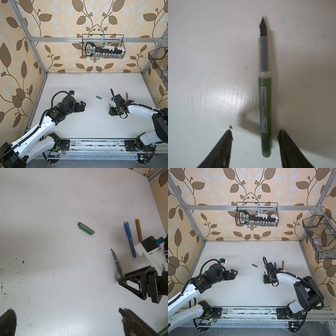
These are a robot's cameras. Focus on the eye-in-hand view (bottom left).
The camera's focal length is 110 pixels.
<question>Along the gripper's pointing direction, would the blue pen at (130, 239) lie beyond a 20 cm advance?</question>
<answer>Yes.</answer>
<question>For alignment with the blue pen at (130, 239), would you move the gripper left or right?</question>
<answer>right</answer>
